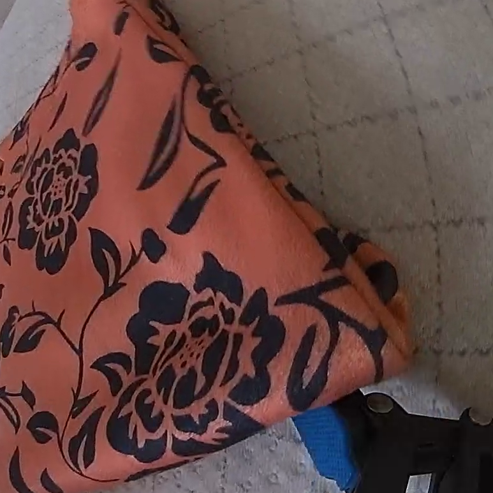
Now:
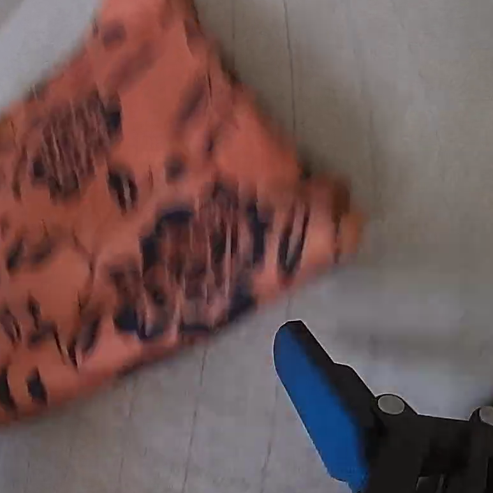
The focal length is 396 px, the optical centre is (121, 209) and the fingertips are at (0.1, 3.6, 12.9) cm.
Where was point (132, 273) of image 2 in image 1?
[122, 375]
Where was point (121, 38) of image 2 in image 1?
[91, 57]
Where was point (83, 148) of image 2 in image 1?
[64, 203]
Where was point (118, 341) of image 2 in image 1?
[116, 454]
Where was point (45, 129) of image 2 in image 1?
[27, 176]
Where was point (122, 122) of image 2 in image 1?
[99, 171]
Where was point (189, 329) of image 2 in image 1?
[186, 453]
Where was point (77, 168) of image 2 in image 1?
[59, 228]
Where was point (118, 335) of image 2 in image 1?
[113, 449]
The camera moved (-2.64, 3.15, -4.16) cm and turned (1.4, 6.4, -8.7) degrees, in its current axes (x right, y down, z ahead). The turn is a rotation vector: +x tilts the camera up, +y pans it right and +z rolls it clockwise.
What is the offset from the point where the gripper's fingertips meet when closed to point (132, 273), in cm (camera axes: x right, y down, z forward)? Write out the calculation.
In image 1: (122, 375)
Lens distortion: too large to triangulate
Depth by eye ≈ 16.6 cm
Right of the camera = (x − centre x) × depth / focal length = (132 − 121) × 16.6 / 396 = 0.5 cm
Down from the camera = (y − centre y) × depth / focal length = (273 − 209) × 16.6 / 396 = 2.7 cm
Offset = (right, down, depth) − fingertips = (0.5, 2.7, 16.6) − (0.1, 3.6, 12.9) = (0.4, -0.9, 3.7) cm
If I closed now, would that point be between the fingertips? no
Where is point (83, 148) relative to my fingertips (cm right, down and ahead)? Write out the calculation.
In image 1: (64, 203)
Lens distortion: small
Without the rotation = (64, 203) rotated by (-1.4, -6.4, 8.7) degrees = (19, 200)
Disparity in x = 19 − 83 = -64 px
Pixels from centre = 19 − 121 = -102 px
Depth = (focal length × move right − pixels from centre × move ahead) / disparity = (396 × (-2.64) − (-102) × (-4.16)) / (-64) = (-1045.44 − 424.32) / (-64) = -1469.76 / (-64) = 23.0 cm
Right of the camera = (x − centre x) × depth / focal length = (83 − 121) × 23.0 / 396 = -2.2 cm
Down from the camera = (y − centre y) × depth / focal length = (148 − 209) × 23.0 / 396 = -3.5 cm
Offset = (right, down, depth) − fingertips = (-2.2, -3.5, 23.0) − (0.1, 3.6, 12.9) = (-2.3, -7.1, 10.1) cm
If I closed now, would that point be between the fingertips? no
